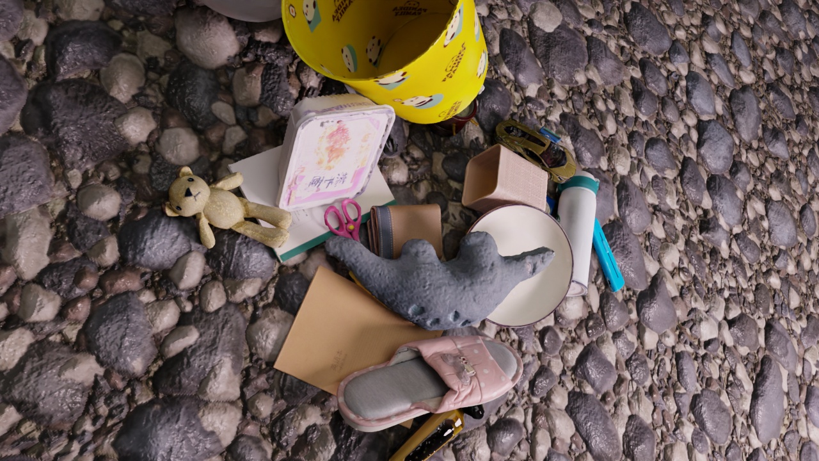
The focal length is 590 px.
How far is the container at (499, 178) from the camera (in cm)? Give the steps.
Edge pixels: (464, 178), (548, 178)
Actual size ≈ 13.7 cm
Size in the image = 548 - 464 = 84 px
Distance from the camera = focal length × actual size / size in the image = 590 × 13.7 / 84 = 96.2 cm
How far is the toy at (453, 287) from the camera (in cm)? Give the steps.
Edge pixels: (330, 255), (551, 249)
Actual size ≈ 31.3 cm
Size in the image = √((551 - 330)² + (255 - 249)²) = 221 px
Distance from the camera = focal length × actual size / size in the image = 590 × 31.3 / 221 = 83.6 cm
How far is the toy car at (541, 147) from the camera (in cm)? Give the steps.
Edge pixels: (500, 122), (575, 174)
Actual size ≈ 15.8 cm
Size in the image = √((575 - 500)² + (174 - 122)²) = 91 px
Distance from the camera = focal length × actual size / size in the image = 590 × 15.8 / 91 = 102.4 cm
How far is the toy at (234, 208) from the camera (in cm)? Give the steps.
Edge pixels: (164, 204), (291, 220)
Actual size ≈ 16.0 cm
Size in the image = √((291 - 164)² + (220 - 204)²) = 128 px
Distance from the camera = focal length × actual size / size in the image = 590 × 16.0 / 128 = 73.8 cm
